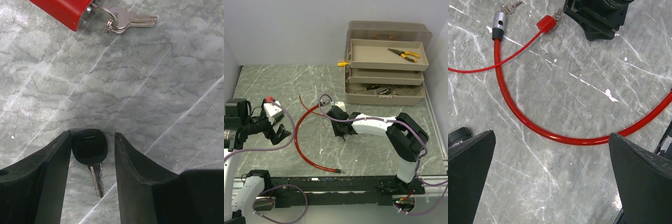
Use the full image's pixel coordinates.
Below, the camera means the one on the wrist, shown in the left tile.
Taking depth into account, the point at (91, 47) and the red tag at pixel (61, 9) are 36 mm apart.
Looking through the camera, the point at (36, 20) is about 125 mm away.
Relative to the camera, the red tag at pixel (61, 9) sits at a depth of 101 mm.
Measured in 3D, the distance from the point at (43, 65) to the point at (36, 20) is 28 mm.
A string stretched from the point at (126, 126) to the point at (34, 199) would measure 97 mm.
How much farther the point at (91, 47) is than the point at (34, 199) from the camera: 68 mm.
